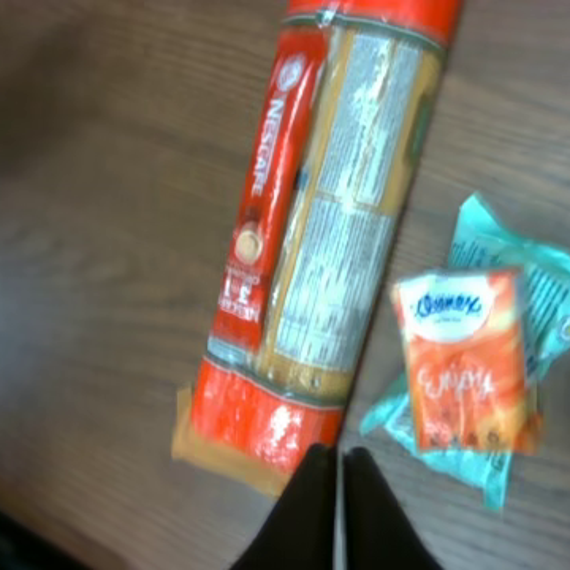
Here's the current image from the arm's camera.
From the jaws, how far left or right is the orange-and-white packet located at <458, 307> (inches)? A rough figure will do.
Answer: 2 in right
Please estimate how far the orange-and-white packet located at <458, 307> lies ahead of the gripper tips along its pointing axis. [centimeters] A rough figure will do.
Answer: roughly 11 cm
